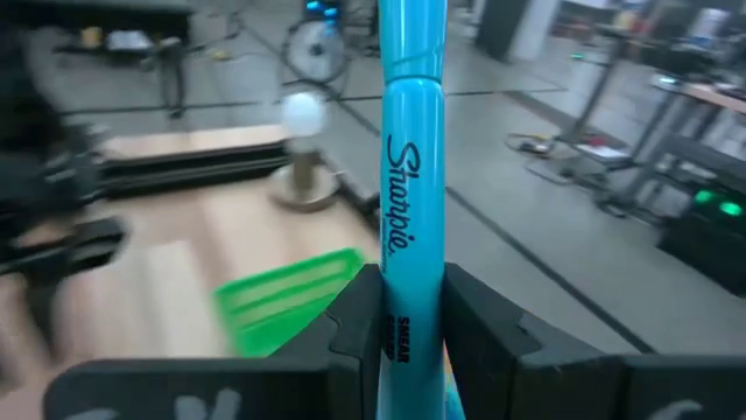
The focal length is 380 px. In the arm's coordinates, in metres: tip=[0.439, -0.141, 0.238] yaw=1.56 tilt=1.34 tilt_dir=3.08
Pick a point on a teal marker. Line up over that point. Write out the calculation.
Teal marker: pixel (410, 175)
Going straight down, the gripper lands at: (411, 277)
Error right in the picture ≈ -0.010 m
Error up in the picture ≈ -0.001 m
Picture right, in the arm's axes = (cos(yaw), sin(yaw)) = (cos(1.56), sin(1.56)) = (0.011, 1.000)
Picture up, in the arm's axes = (-sin(yaw), cos(yaw)) = (-1.000, 0.011)
Move = error right · picture right + error up · picture up = -0.010 · (0.011, 1.000) + (-0.001) · (-1.000, 0.011) = (0.001, -0.010) m
Goal = tip + move = (0.439, -0.141) + (0.001, -0.010) = (0.440, -0.151) m
Distance to move = √(0.001² + (-0.010)²) = 0.010 m
Lined up before the move (within 0.02 m)? 0.010 < 0.02, so yes
